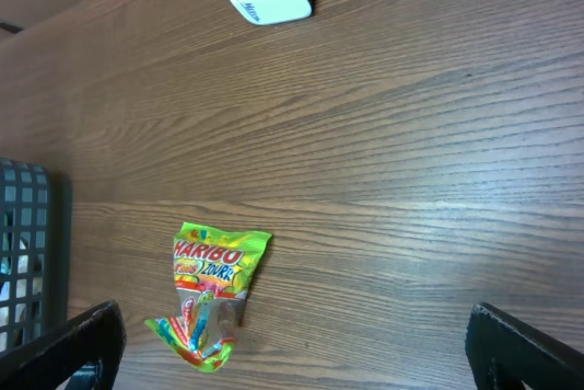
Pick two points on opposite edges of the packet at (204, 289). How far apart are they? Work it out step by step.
Actual size ~ 14.5 cm
Edge pixels: (182, 357), (223, 232)
Size in pixels = sqrt((223 - 182)**2 + (357 - 232)**2) = 132 px
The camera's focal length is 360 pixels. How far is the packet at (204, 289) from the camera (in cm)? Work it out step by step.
Distance = focal length * actual size / size in pixels = 360 * 14.5 / 132 = 39.5 cm
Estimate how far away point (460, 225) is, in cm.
31.1
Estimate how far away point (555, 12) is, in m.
0.287
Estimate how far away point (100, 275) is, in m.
0.568
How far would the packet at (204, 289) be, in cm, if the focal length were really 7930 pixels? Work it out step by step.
Distance = focal length * actual size / size in pixels = 7930 * 14.5 / 132 = 871.1 cm
